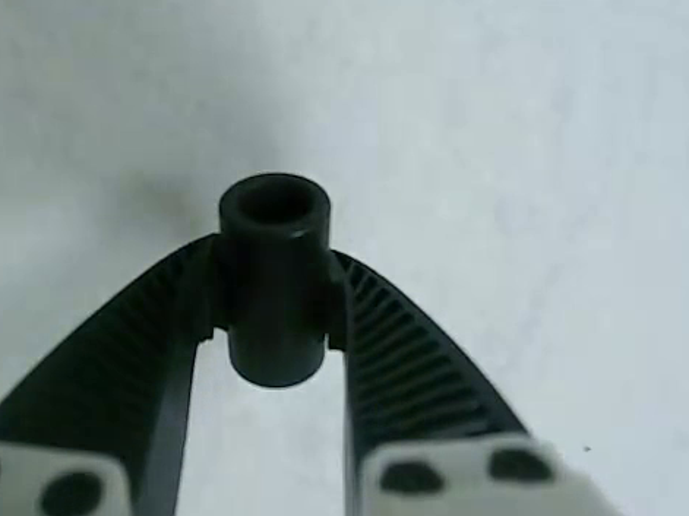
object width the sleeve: 2 cm
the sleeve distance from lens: 12 cm
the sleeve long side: 4 cm
